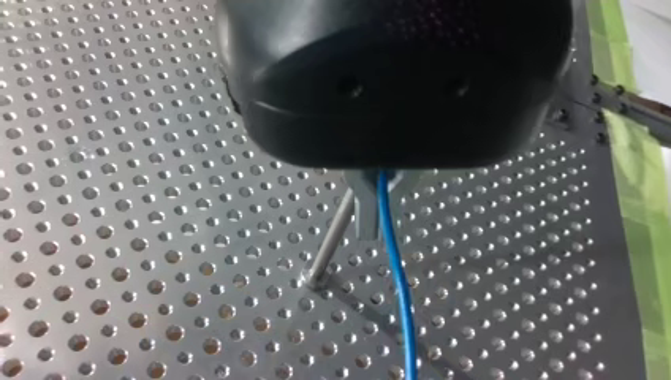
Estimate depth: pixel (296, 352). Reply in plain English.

The camera is 26.2 cm from pixel (296, 352).

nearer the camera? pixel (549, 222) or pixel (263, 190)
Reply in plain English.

Looks like pixel (263, 190).

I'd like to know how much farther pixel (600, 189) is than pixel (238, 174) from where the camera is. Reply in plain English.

8.6 cm behind.

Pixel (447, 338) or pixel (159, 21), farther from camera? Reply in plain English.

Looks like pixel (159, 21).

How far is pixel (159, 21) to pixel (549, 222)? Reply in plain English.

Looks like 34.2 cm.

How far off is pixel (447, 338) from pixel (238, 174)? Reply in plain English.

16.9 cm or so.

